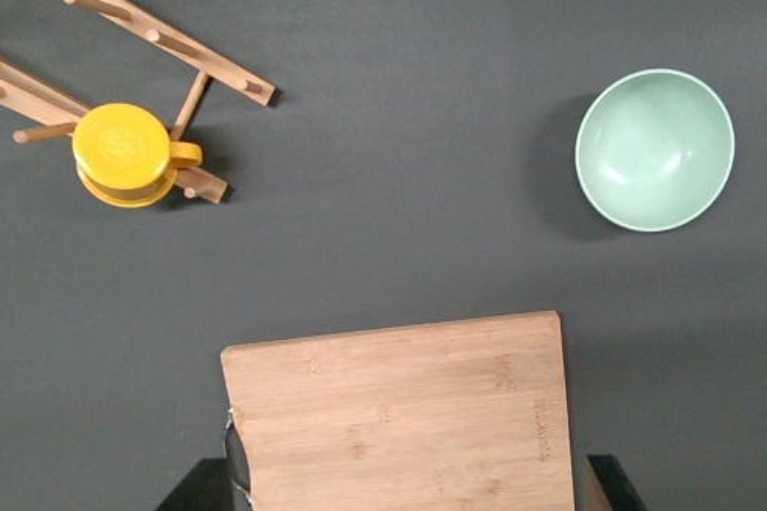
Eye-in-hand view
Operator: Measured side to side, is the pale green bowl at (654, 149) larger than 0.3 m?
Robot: No.
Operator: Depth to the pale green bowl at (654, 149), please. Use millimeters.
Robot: About 546 mm.
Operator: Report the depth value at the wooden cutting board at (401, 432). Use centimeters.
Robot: About 59.9 cm.
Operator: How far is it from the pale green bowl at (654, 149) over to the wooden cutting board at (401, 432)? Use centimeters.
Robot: About 36.2 cm.
